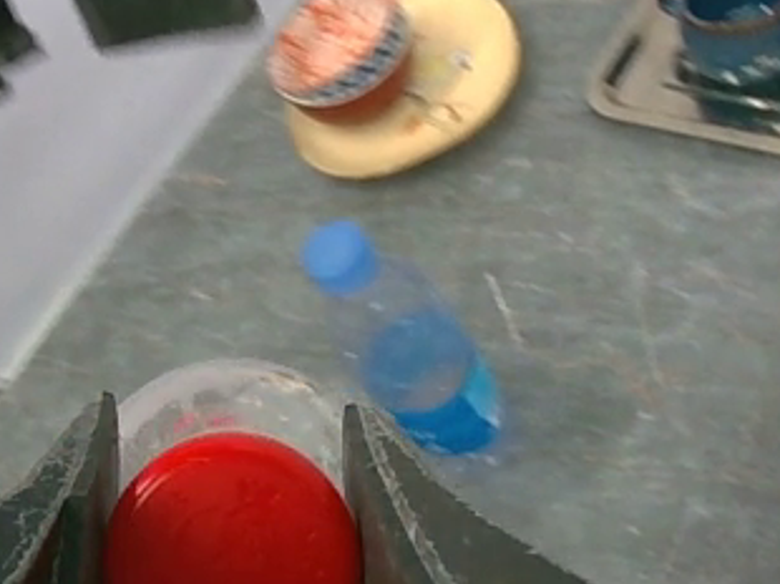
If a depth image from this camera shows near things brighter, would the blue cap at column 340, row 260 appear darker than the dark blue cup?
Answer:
No.
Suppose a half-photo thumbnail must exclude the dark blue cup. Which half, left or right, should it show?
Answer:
Left.
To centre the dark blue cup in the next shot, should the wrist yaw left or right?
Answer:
Right.
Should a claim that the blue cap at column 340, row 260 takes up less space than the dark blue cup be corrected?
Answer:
No.
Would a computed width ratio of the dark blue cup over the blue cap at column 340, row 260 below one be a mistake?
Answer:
Yes.
